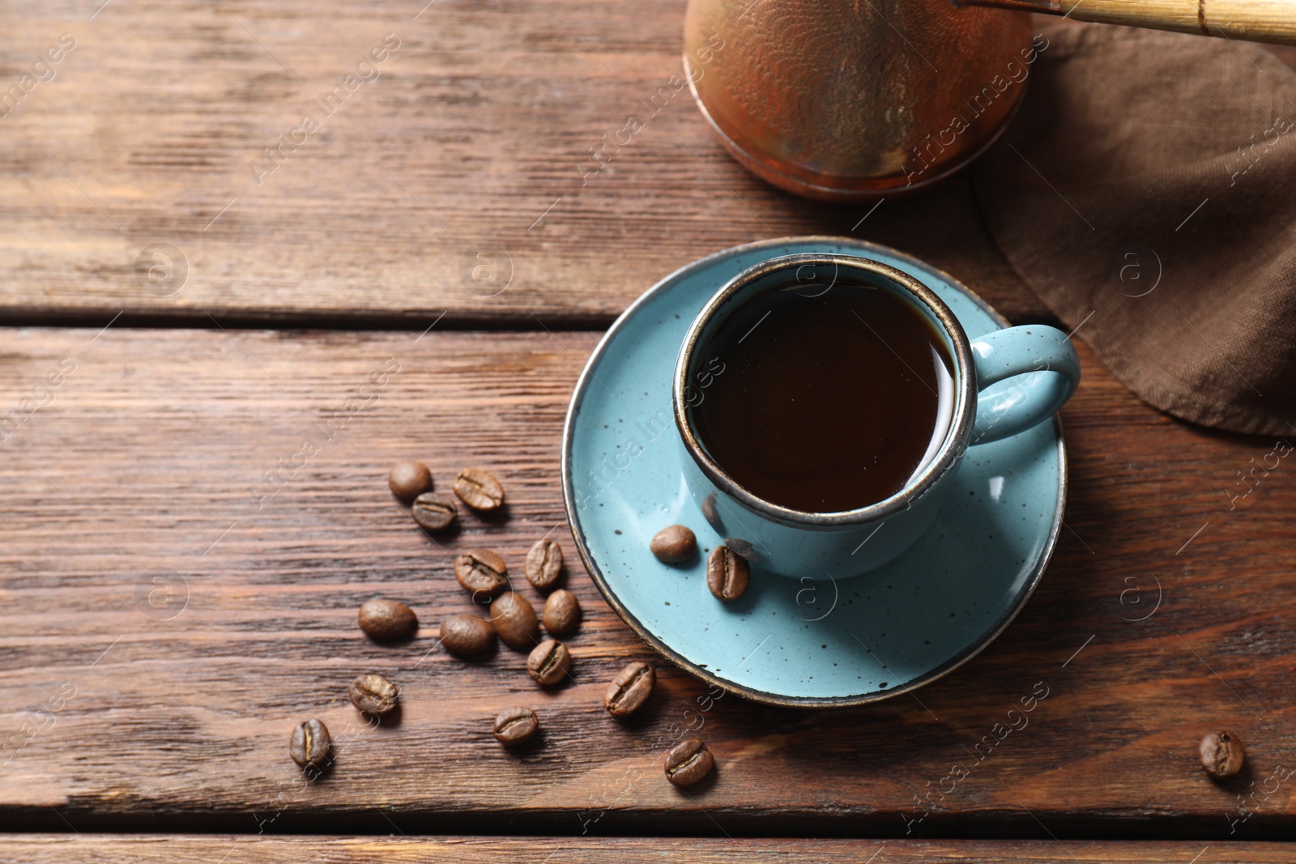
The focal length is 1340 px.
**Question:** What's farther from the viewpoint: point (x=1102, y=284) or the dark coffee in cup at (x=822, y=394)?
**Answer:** Point (x=1102, y=284)

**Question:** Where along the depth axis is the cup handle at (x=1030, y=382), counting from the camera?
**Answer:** 31 centimeters

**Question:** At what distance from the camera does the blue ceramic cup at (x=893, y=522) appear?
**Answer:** 29 centimeters

